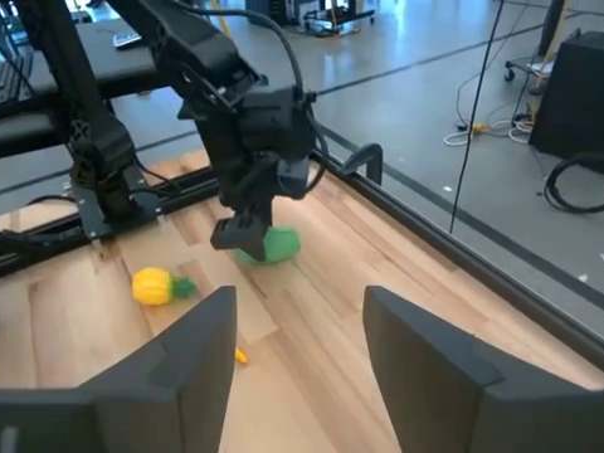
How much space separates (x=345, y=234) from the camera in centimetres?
62.0

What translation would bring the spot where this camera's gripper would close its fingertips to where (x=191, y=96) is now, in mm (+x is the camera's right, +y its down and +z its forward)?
(-115, -153, 302)

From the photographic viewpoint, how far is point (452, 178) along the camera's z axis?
2.248 metres

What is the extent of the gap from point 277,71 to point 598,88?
2.417 meters

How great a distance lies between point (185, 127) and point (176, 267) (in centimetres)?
249.4

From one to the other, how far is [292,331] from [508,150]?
7.678ft

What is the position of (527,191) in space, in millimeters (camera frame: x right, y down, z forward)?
(1111, -170, 2107)

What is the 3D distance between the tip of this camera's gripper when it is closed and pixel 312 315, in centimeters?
40.4

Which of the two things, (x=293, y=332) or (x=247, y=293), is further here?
(x=247, y=293)

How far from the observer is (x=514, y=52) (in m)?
3.614

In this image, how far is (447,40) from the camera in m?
4.013

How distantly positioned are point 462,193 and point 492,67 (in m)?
1.878

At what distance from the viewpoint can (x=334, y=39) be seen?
433.7 centimetres

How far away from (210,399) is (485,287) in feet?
1.712

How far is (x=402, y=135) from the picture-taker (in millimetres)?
2638

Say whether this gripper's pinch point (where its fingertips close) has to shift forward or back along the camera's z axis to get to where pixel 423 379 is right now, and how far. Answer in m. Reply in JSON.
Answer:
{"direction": "back", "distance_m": 0.033}

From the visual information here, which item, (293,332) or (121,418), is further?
(293,332)

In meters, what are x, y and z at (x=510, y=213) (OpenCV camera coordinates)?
(0.967, -0.061, 1.985)

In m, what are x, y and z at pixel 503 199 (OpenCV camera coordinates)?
(0.980, -0.131, 2.073)

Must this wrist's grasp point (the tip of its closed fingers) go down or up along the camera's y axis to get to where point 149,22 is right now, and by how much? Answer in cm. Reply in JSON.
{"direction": "up", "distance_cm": 22.5}

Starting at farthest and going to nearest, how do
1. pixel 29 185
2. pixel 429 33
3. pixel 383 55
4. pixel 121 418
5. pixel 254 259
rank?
pixel 429 33
pixel 383 55
pixel 29 185
pixel 254 259
pixel 121 418

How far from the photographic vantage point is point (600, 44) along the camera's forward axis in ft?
6.542

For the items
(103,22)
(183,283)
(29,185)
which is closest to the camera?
(183,283)

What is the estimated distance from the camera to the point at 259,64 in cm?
383.7

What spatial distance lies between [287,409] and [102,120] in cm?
44.3

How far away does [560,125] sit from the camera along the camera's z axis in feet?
7.337
